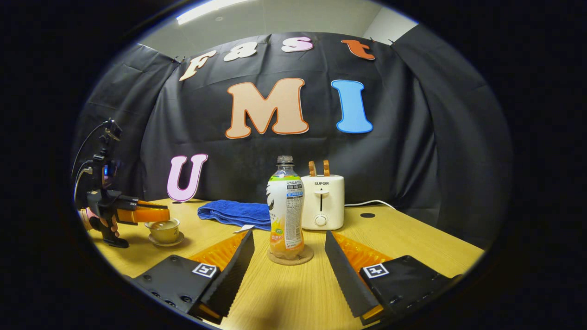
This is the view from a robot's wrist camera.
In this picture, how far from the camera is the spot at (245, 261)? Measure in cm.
about 10.0 cm
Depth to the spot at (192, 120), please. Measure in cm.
about 71.9 cm
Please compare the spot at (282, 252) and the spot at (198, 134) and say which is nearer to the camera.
the spot at (282, 252)
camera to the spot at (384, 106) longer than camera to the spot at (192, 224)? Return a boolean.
true
